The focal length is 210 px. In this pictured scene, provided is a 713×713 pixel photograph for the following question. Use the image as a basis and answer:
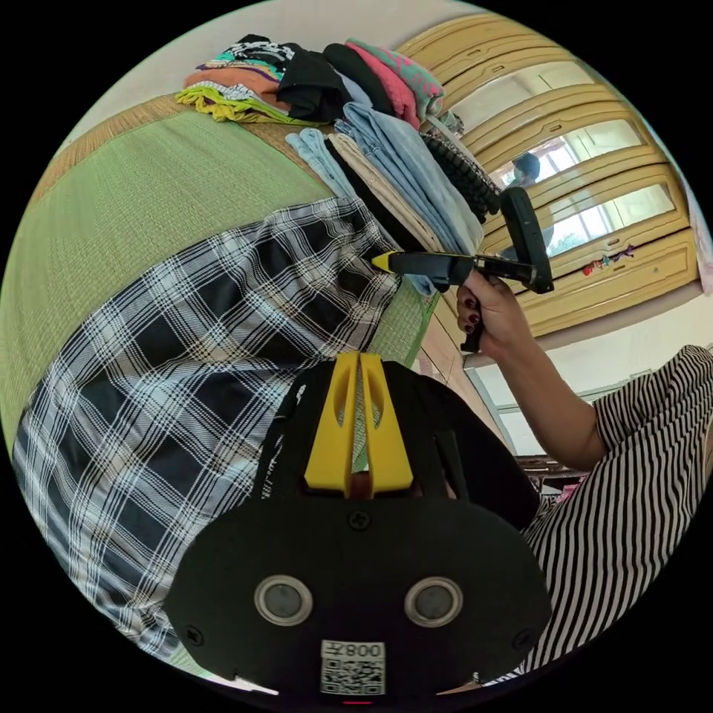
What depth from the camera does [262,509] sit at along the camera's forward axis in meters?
0.048

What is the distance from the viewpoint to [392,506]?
0.050 meters

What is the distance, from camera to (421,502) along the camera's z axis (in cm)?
5.0

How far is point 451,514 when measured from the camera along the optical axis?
0.046 m

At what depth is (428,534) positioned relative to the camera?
4.2 centimetres

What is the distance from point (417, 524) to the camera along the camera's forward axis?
0.045 m
